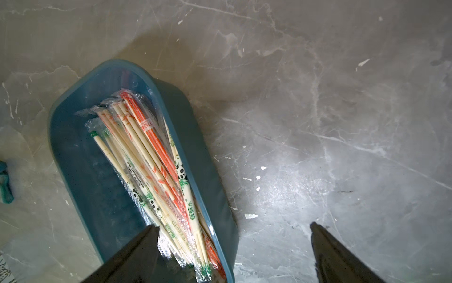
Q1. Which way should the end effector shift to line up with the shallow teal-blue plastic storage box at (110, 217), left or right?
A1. left

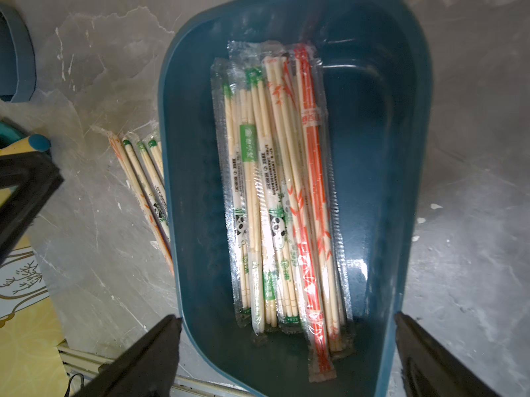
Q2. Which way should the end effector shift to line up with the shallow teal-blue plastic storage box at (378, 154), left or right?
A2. right

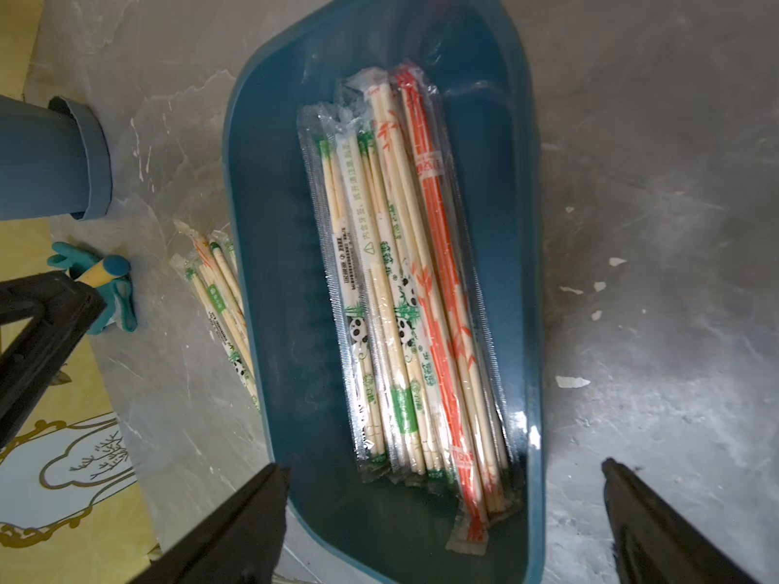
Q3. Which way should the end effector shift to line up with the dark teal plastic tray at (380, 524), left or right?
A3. left

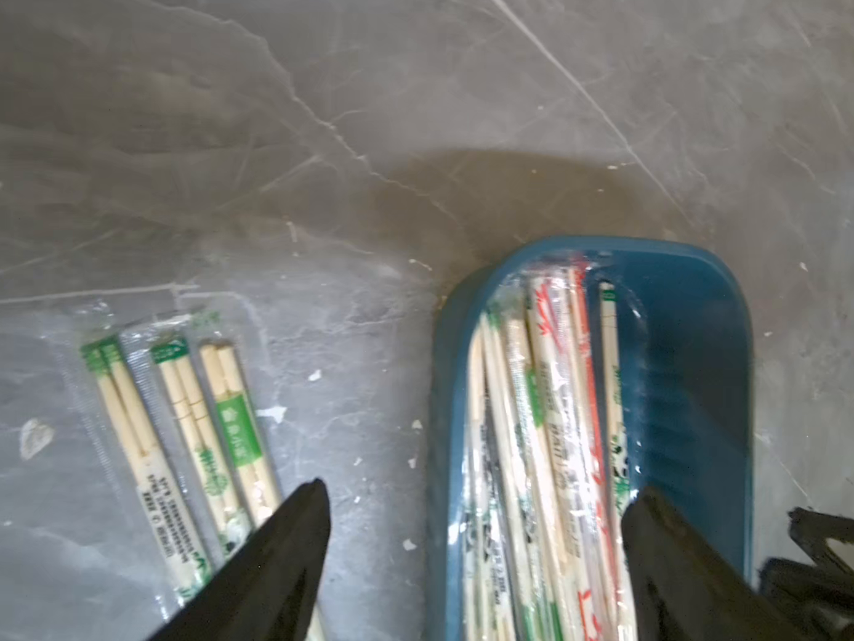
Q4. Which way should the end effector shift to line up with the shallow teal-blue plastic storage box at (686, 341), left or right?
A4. right

